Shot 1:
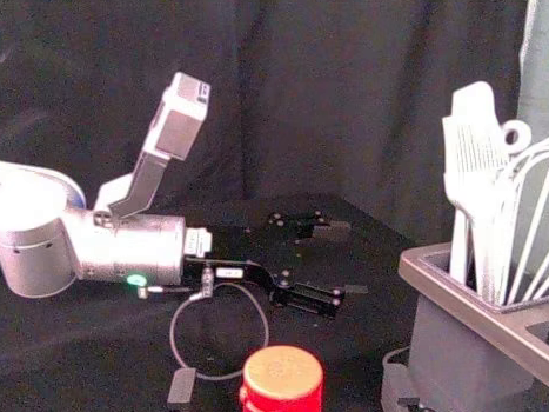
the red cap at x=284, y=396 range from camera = 6.0 inches
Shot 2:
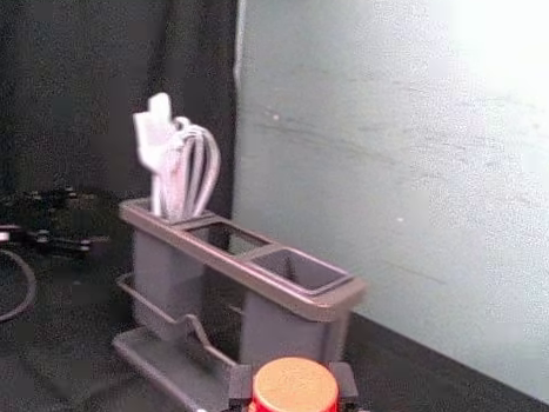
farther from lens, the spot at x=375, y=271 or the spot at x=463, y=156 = the spot at x=375, y=271
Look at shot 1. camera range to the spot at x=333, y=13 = 30.2 inches
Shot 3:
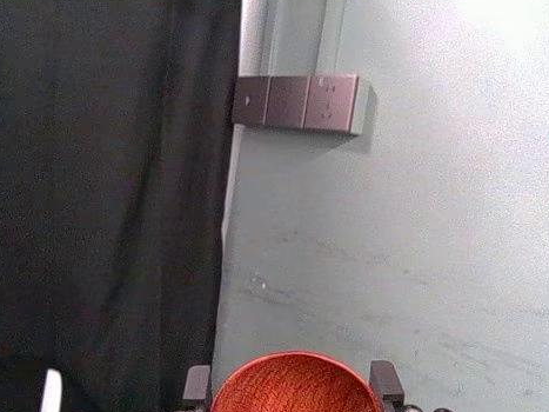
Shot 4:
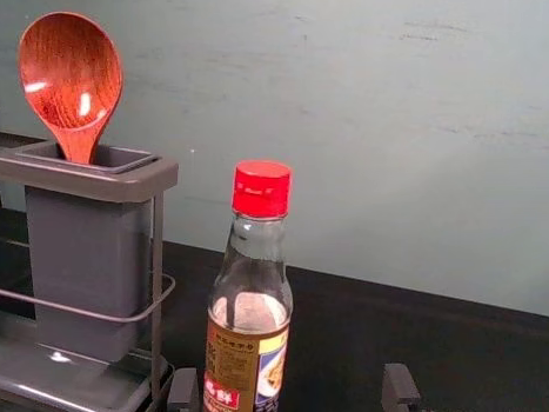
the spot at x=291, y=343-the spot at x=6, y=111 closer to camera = the spot at x=291, y=343
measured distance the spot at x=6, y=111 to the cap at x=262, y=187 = 34.7 inches
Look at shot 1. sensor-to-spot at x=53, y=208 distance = 13.4 inches
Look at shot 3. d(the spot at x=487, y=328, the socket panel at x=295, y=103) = 17.7 inches
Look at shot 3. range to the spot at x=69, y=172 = 30.8 inches
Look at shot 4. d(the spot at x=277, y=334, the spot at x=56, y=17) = 8.6 inches
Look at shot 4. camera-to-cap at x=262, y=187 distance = 8.9 inches
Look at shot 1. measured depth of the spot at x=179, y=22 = 27.6 inches
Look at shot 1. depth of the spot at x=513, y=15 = 31.2 inches
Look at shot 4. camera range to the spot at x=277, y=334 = 10.0 inches
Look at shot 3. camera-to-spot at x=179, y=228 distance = 35.8 inches
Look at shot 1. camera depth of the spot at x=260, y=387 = 6.2 inches
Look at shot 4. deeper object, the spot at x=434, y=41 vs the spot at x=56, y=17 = the spot at x=434, y=41
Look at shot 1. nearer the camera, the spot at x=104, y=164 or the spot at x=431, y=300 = the spot at x=431, y=300
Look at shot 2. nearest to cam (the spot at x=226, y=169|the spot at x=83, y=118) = the spot at x=83, y=118
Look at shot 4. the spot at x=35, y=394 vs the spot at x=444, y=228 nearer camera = the spot at x=35, y=394
